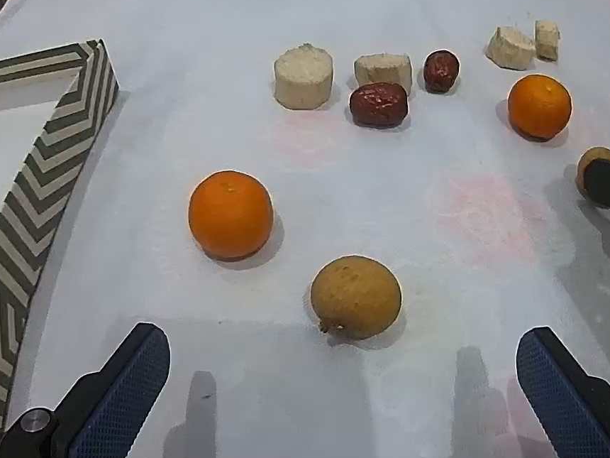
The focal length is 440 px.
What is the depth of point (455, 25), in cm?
27.9
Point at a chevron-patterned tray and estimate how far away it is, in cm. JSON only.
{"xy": [50, 189], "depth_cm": 15.8}
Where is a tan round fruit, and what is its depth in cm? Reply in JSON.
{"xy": [357, 297], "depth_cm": 12.9}
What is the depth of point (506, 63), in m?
0.247
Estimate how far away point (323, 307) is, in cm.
13.2
